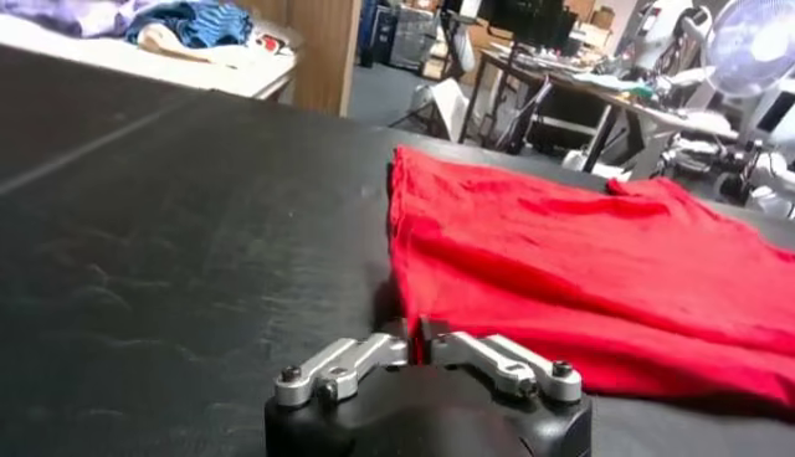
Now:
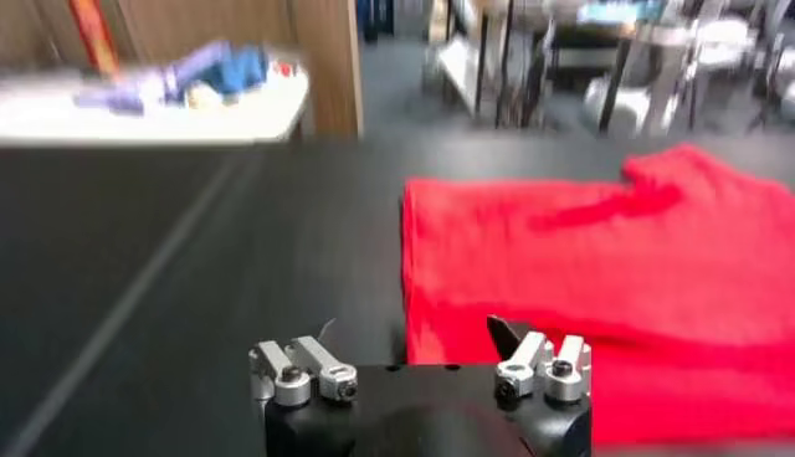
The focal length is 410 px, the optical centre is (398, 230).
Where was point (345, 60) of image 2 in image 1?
[340, 49]
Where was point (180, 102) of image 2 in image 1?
[132, 40]
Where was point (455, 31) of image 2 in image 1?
[449, 74]
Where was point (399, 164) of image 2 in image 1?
[383, 156]
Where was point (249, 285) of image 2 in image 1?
[129, 254]
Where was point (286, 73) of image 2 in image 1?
[270, 48]
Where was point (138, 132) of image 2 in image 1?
[69, 53]
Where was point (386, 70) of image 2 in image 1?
[376, 93]
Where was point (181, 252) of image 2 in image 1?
[44, 190]
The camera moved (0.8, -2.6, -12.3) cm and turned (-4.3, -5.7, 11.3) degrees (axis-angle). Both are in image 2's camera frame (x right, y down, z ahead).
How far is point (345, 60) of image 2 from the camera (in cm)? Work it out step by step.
Same point in image 1: (340, 49)
Lens distortion: small
Without the rotation = (340, 49) rotated by (4.3, 5.7, -11.3) degrees = (342, 25)
Parallax in y = 25 - 60 = -35 px
Pixels from centre = 25 - 230 = -205 px
Depth = (focal length * move down - pixels from centre * move ahead) / parallax = (410 * (-2.6) - (-205) * (-12.3)) / (-35) = (-1066 - 2521.5) / (-35) = -3587.5 / (-35) = 102.5 cm
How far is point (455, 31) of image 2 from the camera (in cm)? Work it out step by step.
Same point in image 1: (449, 74)
Lens distortion: small
Without the rotation = (449, 74) rotated by (4.3, 5.7, -11.3) degrees = (457, 24)
Parallax in y = 24 - 31 = -7 px, too small to triangulate
Depth ≈ 384.9 cm
